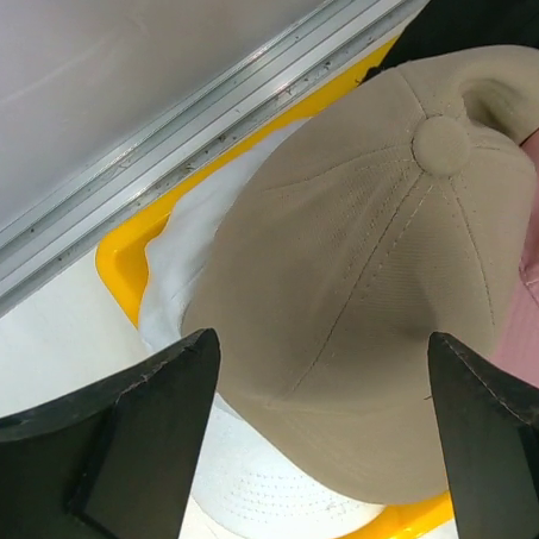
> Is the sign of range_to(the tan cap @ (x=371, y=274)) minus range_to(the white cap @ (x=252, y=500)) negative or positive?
negative
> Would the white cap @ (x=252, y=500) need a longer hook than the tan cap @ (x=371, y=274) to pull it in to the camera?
yes
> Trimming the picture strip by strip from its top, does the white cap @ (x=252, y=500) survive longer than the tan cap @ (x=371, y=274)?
yes
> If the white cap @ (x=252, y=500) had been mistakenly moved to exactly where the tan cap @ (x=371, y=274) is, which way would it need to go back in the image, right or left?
left
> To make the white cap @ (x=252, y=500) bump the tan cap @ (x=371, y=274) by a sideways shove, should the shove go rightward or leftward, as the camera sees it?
rightward
